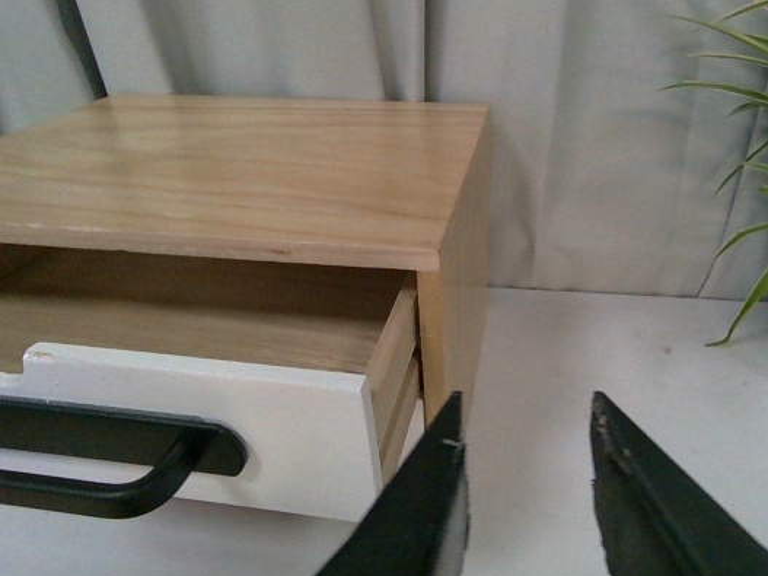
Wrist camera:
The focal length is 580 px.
measured fingertip distance to the drawer at pixel (296, 355): 10 in.
the handle at pixel (53, 427) left-right relation to gripper: Left.
fingertip advance needed to reach the handle at pixel (53, 427): 4 in.
